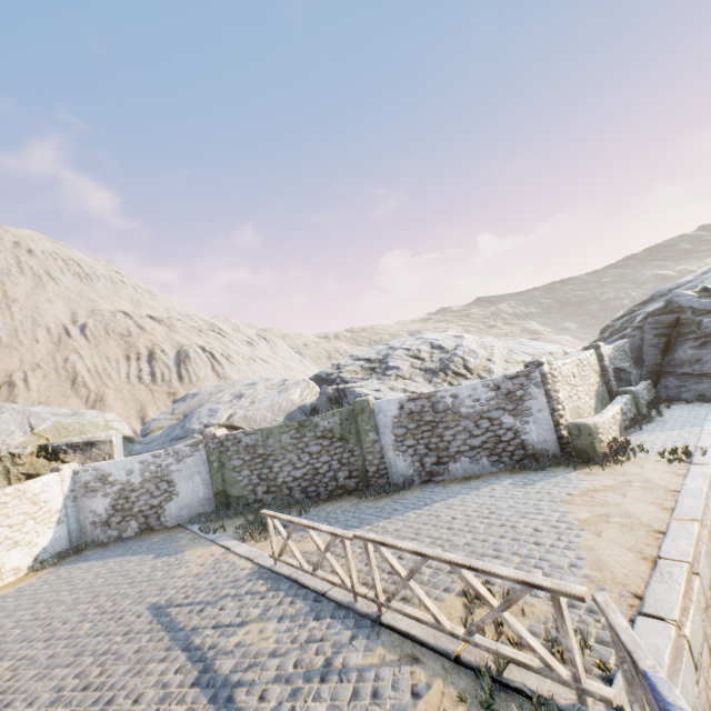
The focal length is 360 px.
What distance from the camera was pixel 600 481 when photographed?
29.2ft

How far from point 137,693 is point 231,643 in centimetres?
133

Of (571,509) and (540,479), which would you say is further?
(540,479)

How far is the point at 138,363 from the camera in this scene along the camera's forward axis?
41844 millimetres

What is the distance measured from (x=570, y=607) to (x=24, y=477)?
743 inches

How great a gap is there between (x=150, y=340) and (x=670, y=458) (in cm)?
5237

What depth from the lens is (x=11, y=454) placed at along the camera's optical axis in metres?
14.3

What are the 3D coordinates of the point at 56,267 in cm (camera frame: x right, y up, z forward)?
(-5137, 1515, 6100)

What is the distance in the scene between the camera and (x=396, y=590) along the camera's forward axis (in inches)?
210

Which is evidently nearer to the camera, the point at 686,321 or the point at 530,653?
the point at 530,653

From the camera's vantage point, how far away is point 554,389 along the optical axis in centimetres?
1127

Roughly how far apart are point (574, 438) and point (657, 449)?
1.88 m

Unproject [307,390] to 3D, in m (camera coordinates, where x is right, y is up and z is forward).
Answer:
(-2.51, -1.82, 18.50)

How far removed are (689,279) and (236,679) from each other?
29920 mm

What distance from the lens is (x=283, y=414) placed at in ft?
54.8

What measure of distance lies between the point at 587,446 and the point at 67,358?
49.5m

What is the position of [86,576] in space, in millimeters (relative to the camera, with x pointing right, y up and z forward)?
(-7945, -6504, 10484)

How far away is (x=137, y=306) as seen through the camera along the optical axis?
208 feet

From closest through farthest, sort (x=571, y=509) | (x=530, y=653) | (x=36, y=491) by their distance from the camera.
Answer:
(x=530, y=653), (x=571, y=509), (x=36, y=491)

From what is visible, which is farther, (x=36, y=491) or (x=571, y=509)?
(x=36, y=491)

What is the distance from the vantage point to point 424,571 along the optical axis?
6625 mm

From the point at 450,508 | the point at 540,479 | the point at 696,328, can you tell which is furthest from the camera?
the point at 696,328

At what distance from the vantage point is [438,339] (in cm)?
2373
